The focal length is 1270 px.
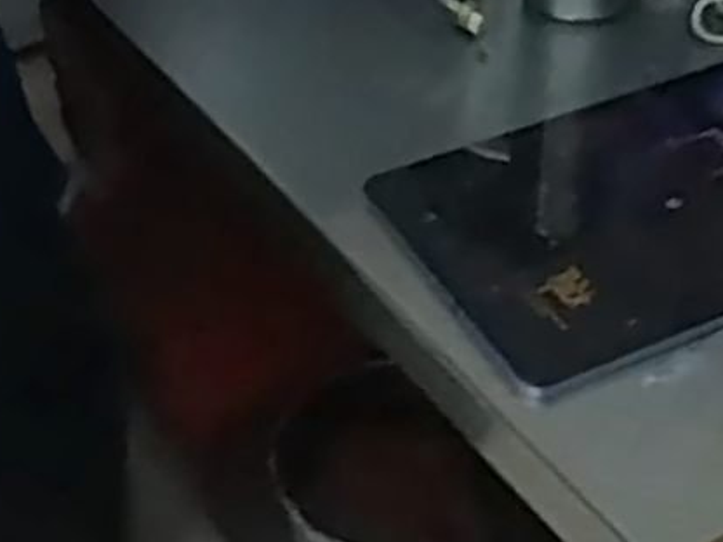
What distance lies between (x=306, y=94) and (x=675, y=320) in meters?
0.371

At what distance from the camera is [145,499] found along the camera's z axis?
1232 mm

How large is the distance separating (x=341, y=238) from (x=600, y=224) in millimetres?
123

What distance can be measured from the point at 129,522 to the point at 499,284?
0.770 meters

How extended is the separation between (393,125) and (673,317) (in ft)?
1.092

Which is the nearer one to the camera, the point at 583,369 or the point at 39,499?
the point at 583,369

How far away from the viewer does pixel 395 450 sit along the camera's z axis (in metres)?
1.162

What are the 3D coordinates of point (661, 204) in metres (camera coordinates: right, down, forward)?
(0.145, -0.032, 0.613)

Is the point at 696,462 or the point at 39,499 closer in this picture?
the point at 696,462

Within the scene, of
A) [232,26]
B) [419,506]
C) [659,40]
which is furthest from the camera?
[419,506]

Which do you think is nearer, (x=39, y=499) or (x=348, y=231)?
(x=348, y=231)

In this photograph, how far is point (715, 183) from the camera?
24.52 inches

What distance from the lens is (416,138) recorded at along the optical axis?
845mm

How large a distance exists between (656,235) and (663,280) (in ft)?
0.107

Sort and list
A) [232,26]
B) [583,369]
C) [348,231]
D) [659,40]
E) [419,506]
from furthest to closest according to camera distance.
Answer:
[419,506]
[232,26]
[659,40]
[348,231]
[583,369]

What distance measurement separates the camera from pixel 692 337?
1.800ft

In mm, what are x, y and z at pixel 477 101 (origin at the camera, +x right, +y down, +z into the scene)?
(72, -105, 791)

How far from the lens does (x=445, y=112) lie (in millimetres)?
816

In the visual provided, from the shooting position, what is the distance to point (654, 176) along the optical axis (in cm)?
62.3

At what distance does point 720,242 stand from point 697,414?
0.322 feet

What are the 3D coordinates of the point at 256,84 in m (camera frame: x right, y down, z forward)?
(-0.071, -0.126, 0.861)

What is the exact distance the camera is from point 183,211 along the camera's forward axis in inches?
40.54

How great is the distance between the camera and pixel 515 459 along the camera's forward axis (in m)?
0.538
